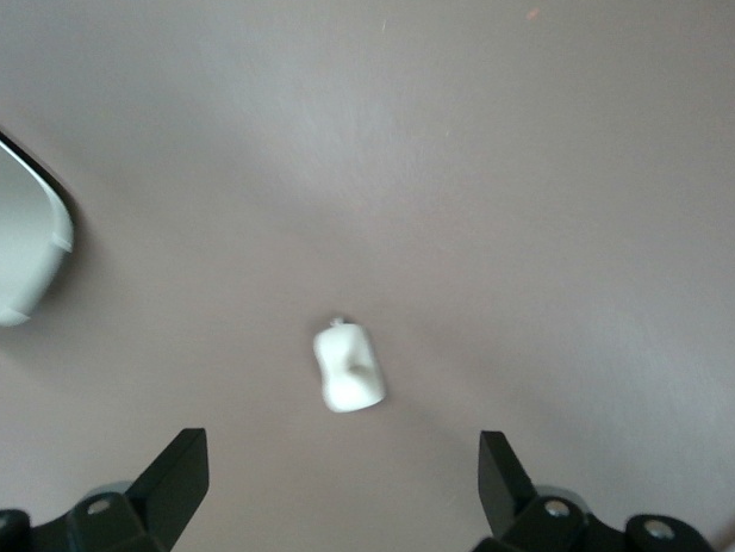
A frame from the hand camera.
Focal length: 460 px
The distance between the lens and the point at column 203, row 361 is 39 cm.
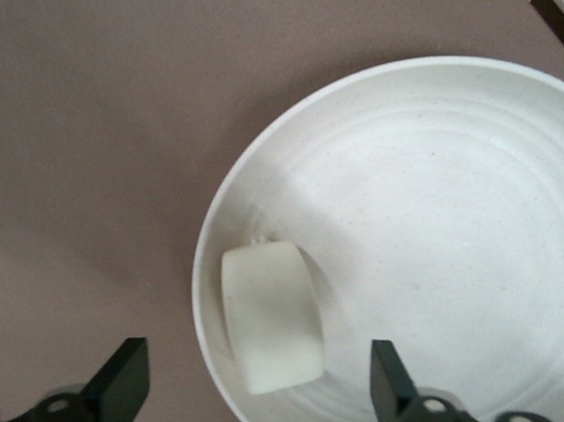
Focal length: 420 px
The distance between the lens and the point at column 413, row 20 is 17 cm.
